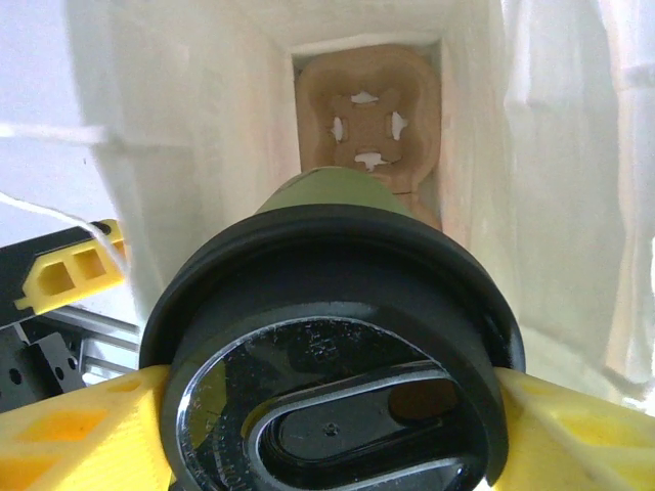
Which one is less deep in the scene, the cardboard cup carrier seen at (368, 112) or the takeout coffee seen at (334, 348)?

takeout coffee

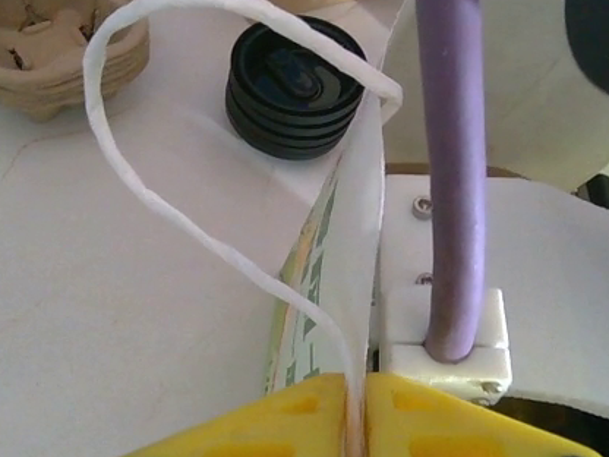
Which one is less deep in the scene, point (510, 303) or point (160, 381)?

point (510, 303)

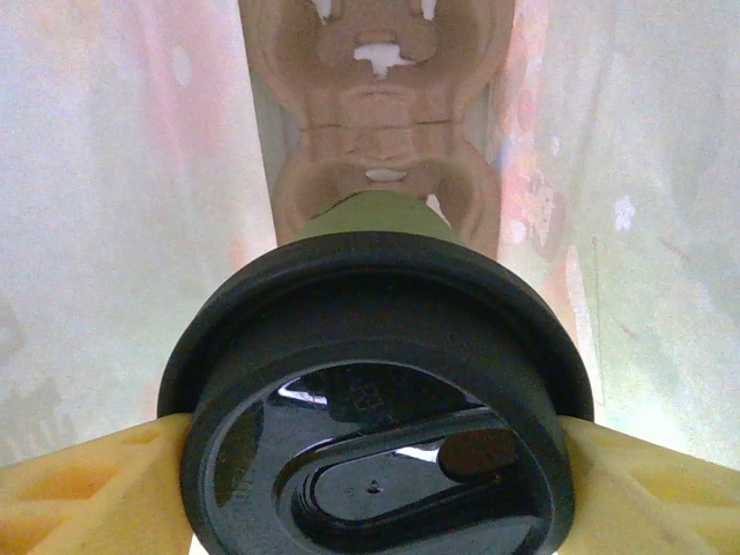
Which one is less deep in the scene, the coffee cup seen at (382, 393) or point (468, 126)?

coffee cup seen at (382, 393)

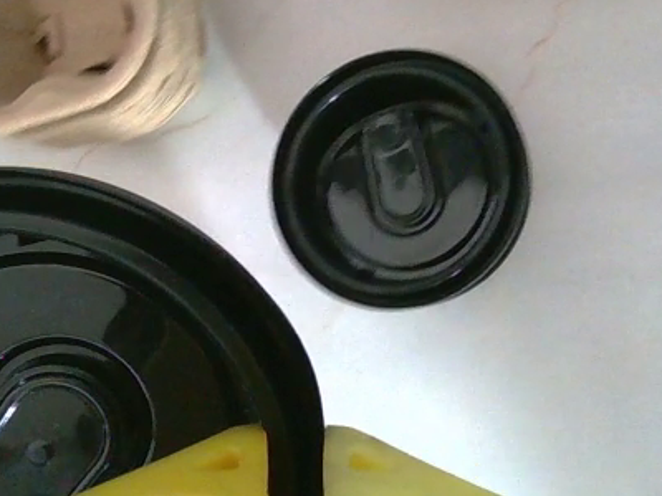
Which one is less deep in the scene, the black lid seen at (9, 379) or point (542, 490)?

black lid seen at (9, 379)

